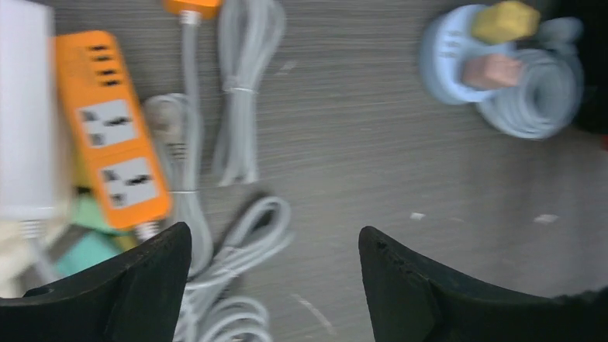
If the yellow plug located at column 506, row 22 had been mistakenly moved to exactly where the orange power strip located at column 97, row 93 is, which way would it need to go back in the image, right or left?
Right

Scanning the image from right to left, is the yellow plug located at column 506, row 22 passed before the orange power strip located at column 97, row 93?
Yes

Taking image rows numbered from the top, is the row of the yellow plug located at column 506, row 22 minus the row of the orange power strip located at column 97, row 93 positive or negative?
Negative

